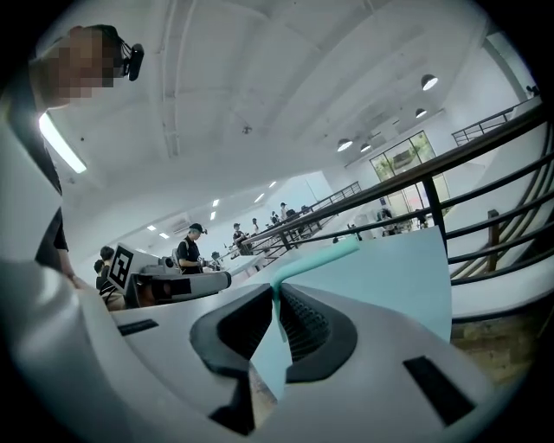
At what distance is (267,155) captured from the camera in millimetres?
3749

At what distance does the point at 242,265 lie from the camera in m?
1.815

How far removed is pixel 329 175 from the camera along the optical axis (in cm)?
534.6

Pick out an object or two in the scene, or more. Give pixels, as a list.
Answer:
- teal bendy straw (318, 259)

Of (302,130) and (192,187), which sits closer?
(192,187)

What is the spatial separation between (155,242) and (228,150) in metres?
5.194

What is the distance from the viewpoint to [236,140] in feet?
10.644

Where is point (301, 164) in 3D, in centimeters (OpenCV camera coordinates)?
(93.5, -201.3, 452.2)

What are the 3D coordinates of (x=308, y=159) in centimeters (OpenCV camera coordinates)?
(126.1, -233.8, 473.1)

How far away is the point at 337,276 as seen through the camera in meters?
0.561

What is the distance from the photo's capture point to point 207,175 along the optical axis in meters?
2.825

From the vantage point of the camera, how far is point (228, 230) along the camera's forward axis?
5.604 m

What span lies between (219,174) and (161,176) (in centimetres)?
135.0

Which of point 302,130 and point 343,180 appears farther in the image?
point 343,180

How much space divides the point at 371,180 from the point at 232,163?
21.958ft

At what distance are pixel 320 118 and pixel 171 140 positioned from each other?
446.5 centimetres

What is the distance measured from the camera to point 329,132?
15.205 ft

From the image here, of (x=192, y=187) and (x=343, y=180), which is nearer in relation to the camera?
(x=192, y=187)
